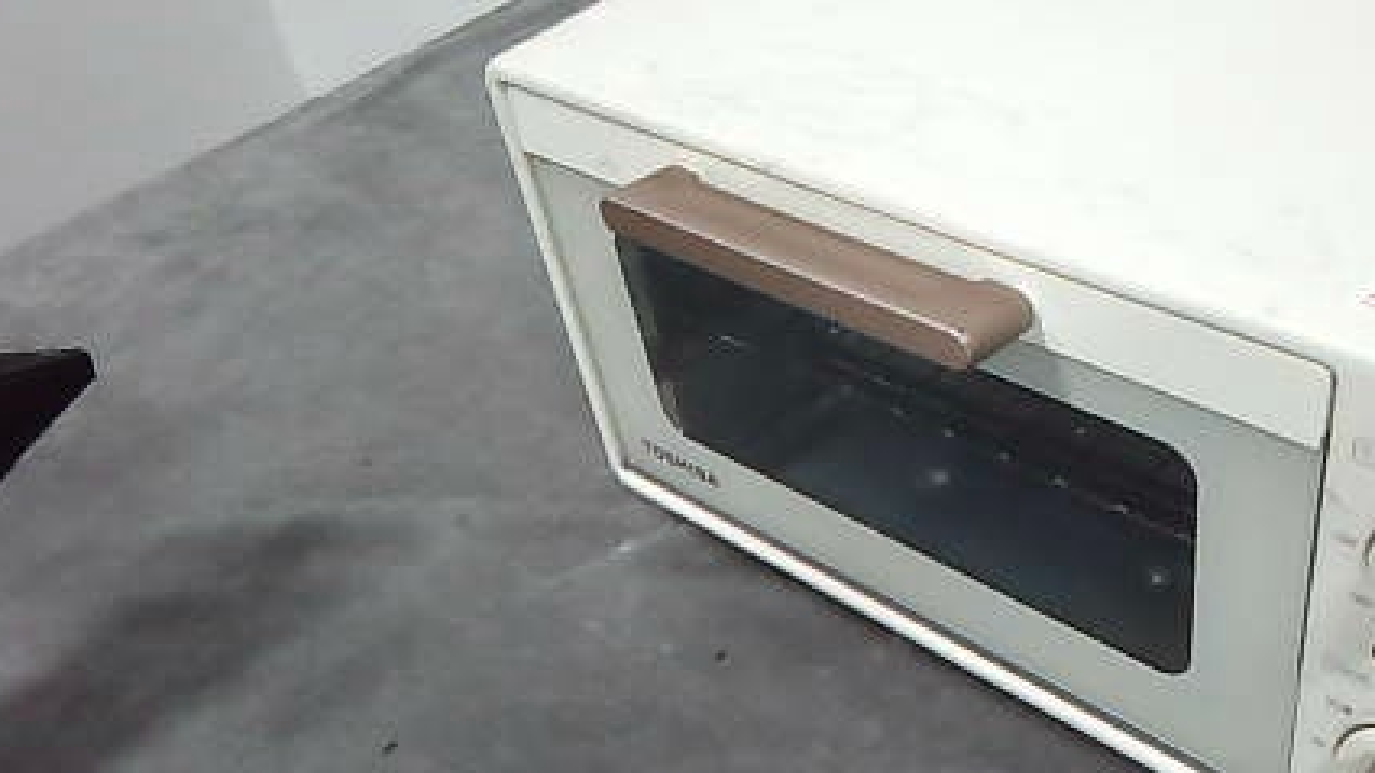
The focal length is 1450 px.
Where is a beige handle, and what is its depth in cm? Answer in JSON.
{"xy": [816, 266], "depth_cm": 38.2}
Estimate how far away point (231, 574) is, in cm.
60.4
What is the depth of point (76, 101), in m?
1.351
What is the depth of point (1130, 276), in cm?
34.1
